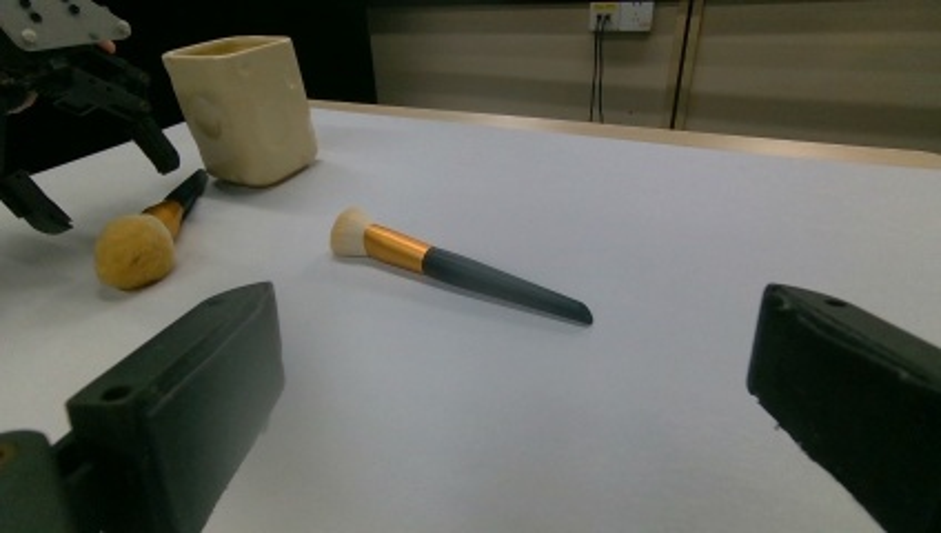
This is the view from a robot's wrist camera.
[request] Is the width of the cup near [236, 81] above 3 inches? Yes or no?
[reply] Yes
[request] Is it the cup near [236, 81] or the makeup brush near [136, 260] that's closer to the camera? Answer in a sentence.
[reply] When the cup near [236, 81] and the makeup brush near [136, 260] are compared by distance to the camera, the closer is the makeup brush.
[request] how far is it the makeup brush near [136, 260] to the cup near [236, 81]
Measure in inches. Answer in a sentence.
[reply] From the makeup brush near [136, 260] to the cup near [236, 81] it is 6.2 inches.
